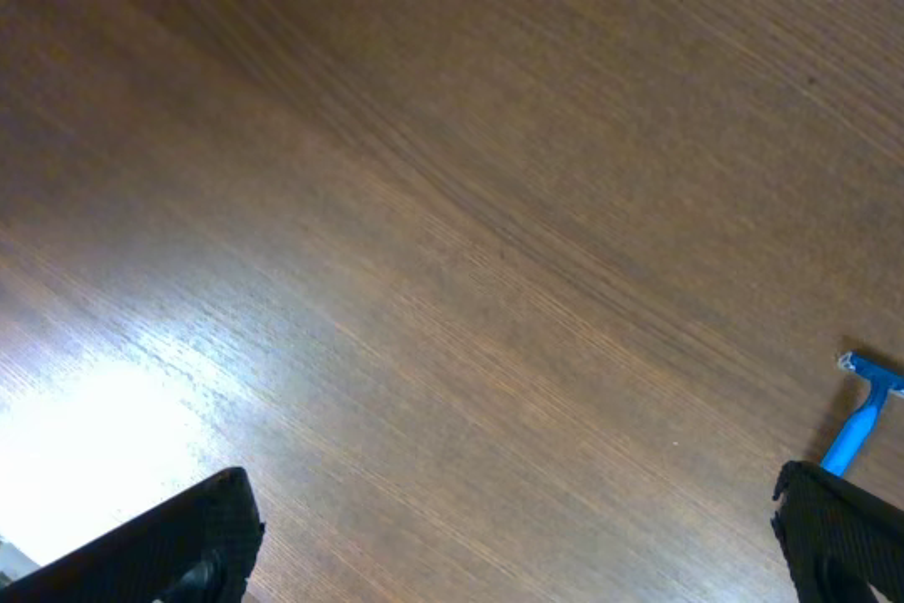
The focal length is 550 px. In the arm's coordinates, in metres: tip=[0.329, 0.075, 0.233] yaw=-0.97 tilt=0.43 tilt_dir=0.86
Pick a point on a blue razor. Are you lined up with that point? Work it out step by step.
Blue razor: pixel (888, 384)
Spot straight below the gripper: (568, 342)
Gap right in the image ~ 0.183 m
Gap up in the image ~ -0.020 m
Image right, in the arm's axes = (cos(yaw), sin(yaw)) = (cos(-0.97), sin(-0.97)) = (0.565, -0.825)
Image up, in the arm's axes = (-sin(yaw), cos(yaw)) = (0.825, 0.565)
Move = gap right * image right + gap up * image up = 0.183 * (0.565, -0.825) + (-0.020) * (0.825, 0.565) = (0.087, -0.162) m
Goal = tip + move = (0.329, 0.075) + (0.087, -0.162) = (0.416, -0.087) m
Distance to move = sqrt(0.087**2 + (-0.162)**2) = 0.184 m
Lined up (within 0.02 m)? 0.184 >= 0.02, so no
